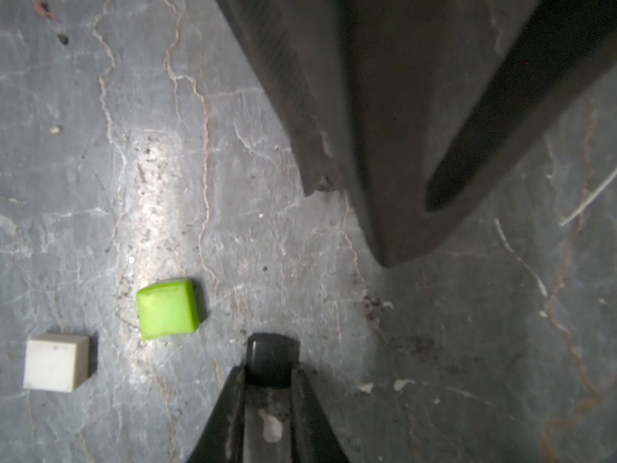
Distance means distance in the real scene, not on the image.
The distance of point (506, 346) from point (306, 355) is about 7.4 centimeters.
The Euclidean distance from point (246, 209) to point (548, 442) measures 13.9 centimeters.
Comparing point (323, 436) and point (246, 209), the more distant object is point (246, 209).
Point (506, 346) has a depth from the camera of 10.8 centimeters.
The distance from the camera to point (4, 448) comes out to 8.4 centimeters.
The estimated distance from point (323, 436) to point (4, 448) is 12.5 centimeters.
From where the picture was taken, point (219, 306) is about 9.3 centimeters away.
